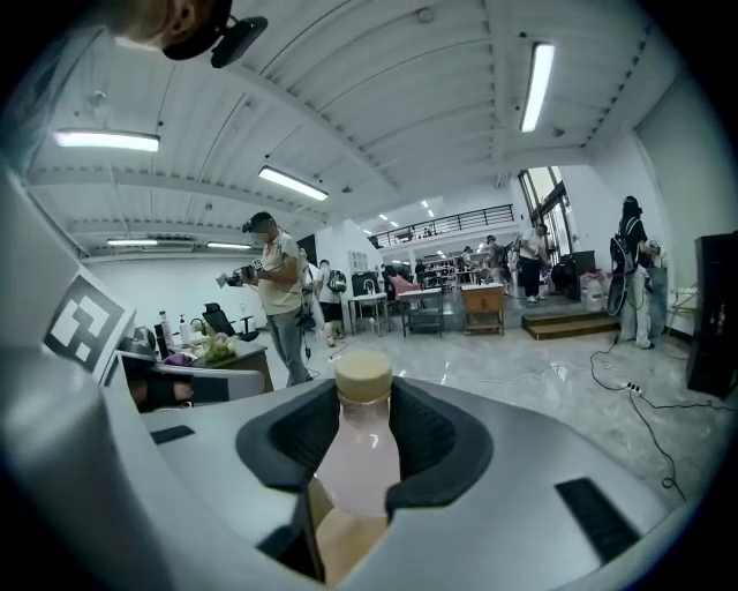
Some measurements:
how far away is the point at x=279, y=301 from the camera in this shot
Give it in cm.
About 124.7 centimeters
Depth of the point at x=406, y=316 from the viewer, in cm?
About 325.2 centimeters
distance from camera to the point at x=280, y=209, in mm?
About 2943 millimeters
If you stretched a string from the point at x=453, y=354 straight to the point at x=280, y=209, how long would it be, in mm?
About 3722 millimeters
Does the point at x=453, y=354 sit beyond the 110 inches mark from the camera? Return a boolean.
False
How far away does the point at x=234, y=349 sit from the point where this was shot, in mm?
About 621 millimeters
